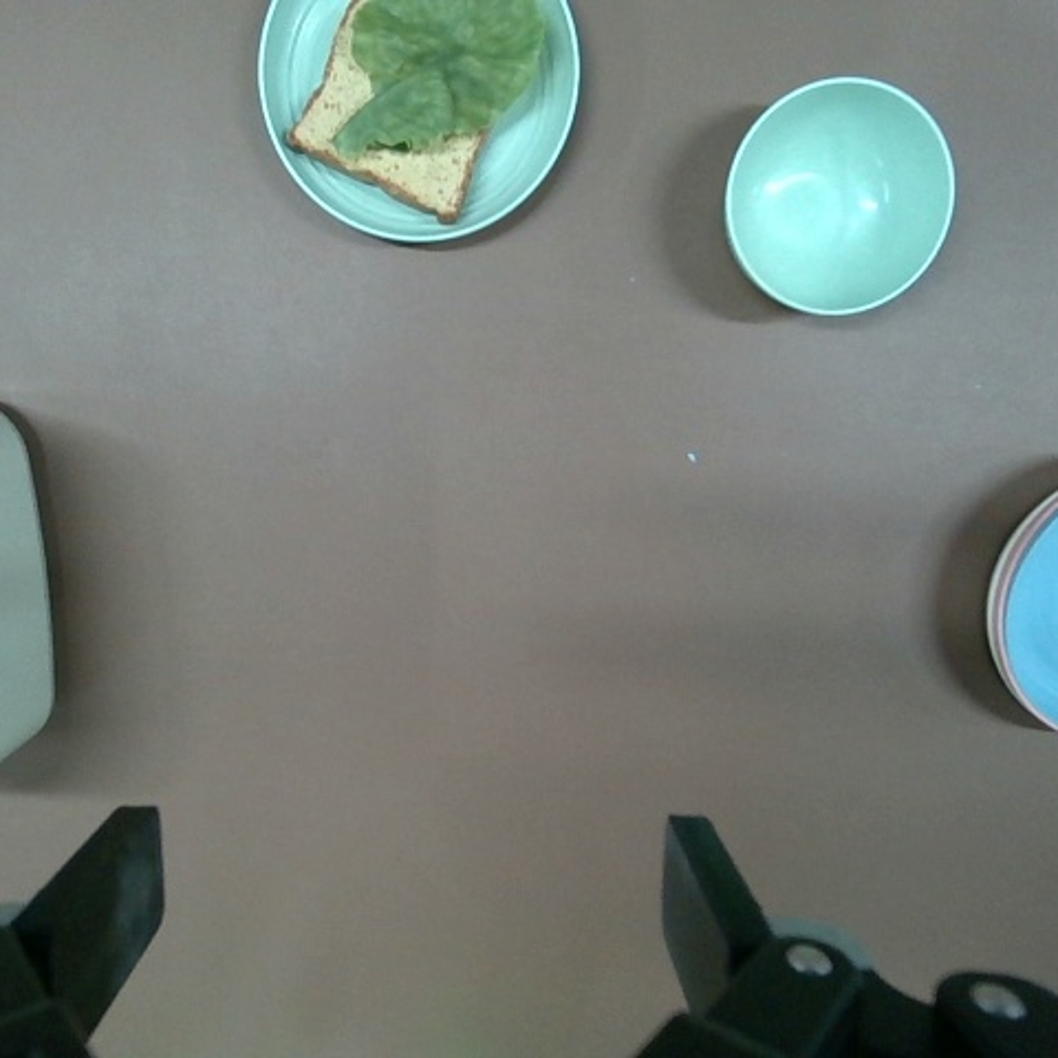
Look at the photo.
Prompt: Is the pixel column number of the green bowl near <840, 192> higher than that of the image's centre column?
Response: yes

Prompt: If a crop mistakenly cut the green bowl near <840, 192> out of the photo, which half was kept, left or right?
Response: left

